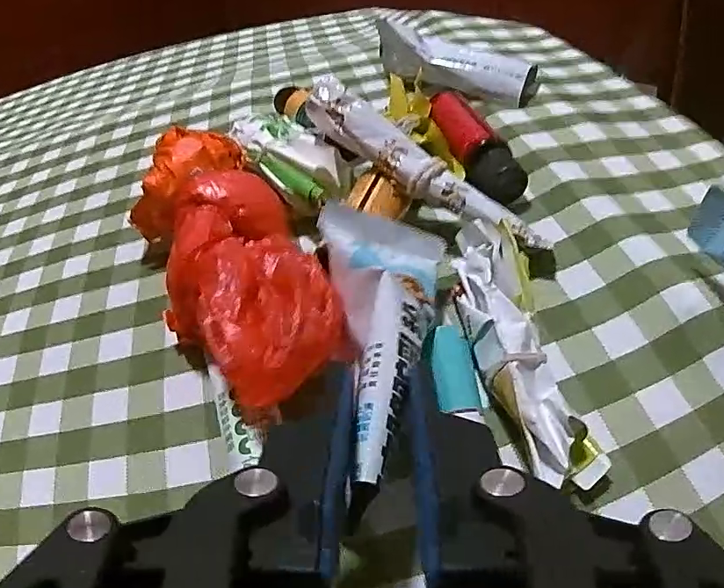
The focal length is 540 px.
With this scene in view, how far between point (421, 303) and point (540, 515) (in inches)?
2.73

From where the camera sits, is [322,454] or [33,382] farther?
[33,382]

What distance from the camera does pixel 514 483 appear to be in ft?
0.263

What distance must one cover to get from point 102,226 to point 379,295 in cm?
17.9

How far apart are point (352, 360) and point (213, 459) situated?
0.193 ft

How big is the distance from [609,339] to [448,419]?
8.0cm

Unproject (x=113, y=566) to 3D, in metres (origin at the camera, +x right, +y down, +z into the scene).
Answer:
(-0.036, 0.040, 0.065)

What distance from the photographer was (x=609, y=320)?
0.522 feet

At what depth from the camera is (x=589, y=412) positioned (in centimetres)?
13.8

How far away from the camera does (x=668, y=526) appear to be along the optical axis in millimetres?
67

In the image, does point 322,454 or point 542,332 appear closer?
point 322,454

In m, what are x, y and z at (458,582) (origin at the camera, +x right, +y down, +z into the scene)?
(0.013, 0.041, 0.069)

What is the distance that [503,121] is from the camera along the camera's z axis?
250 mm

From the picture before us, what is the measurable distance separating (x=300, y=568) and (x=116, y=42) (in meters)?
1.706

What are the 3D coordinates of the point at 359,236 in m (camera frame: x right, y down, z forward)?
(-0.001, -0.015, 0.146)

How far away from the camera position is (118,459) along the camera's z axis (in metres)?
0.152

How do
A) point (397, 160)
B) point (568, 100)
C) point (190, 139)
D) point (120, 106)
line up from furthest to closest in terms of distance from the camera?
point (120, 106), point (568, 100), point (190, 139), point (397, 160)

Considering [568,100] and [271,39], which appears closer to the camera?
[568,100]

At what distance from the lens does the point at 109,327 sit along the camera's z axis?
0.195 meters

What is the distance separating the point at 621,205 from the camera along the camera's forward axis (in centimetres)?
19.4

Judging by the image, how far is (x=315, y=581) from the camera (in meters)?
0.068

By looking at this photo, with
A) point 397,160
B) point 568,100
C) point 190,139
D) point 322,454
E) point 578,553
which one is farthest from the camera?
point 568,100

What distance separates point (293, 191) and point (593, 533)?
0.167 meters
